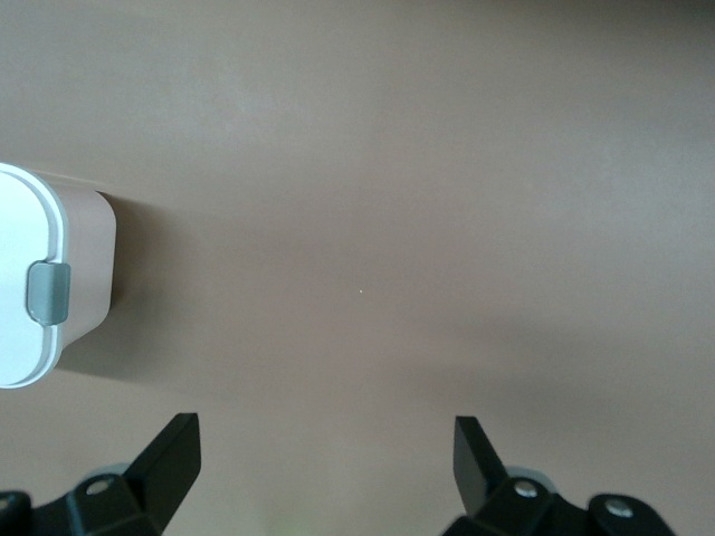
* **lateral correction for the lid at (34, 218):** left
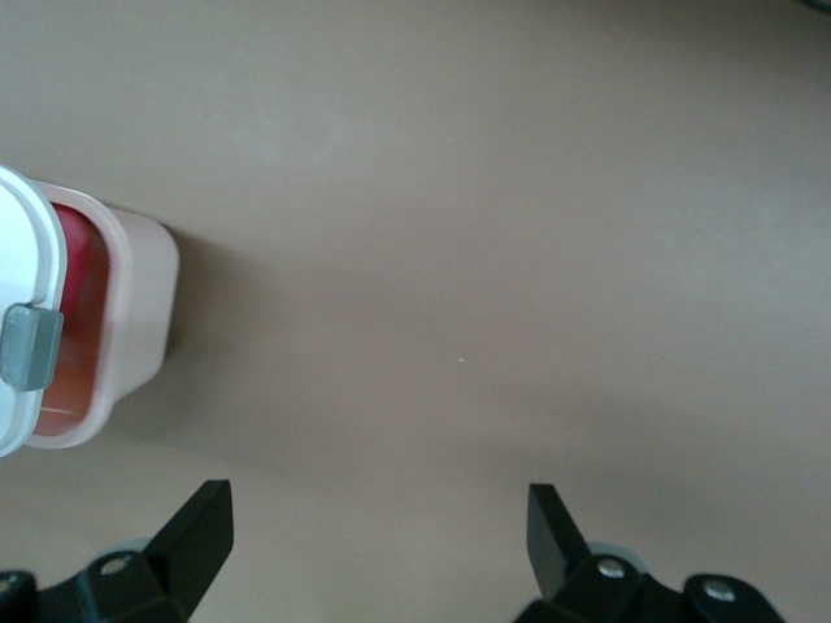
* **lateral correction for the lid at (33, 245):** left
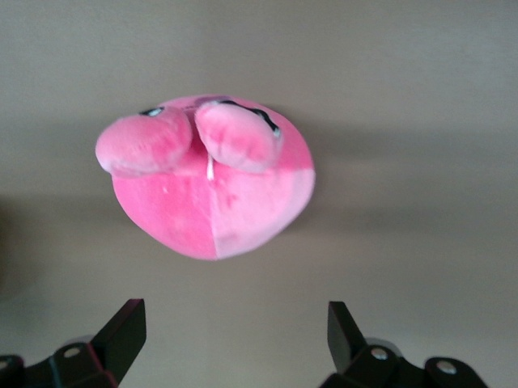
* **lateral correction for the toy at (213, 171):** left
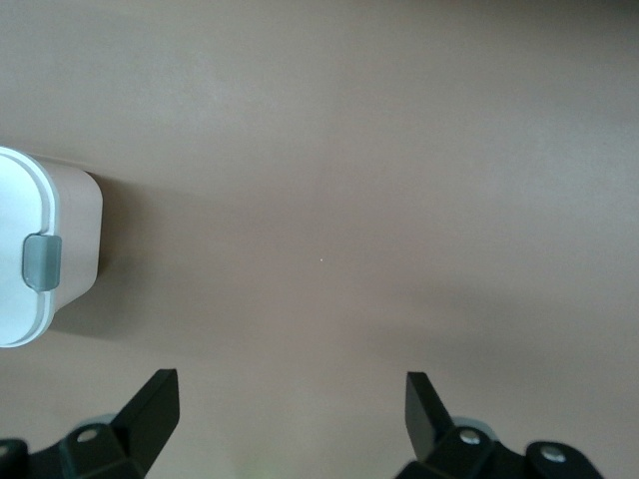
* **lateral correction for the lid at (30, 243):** left
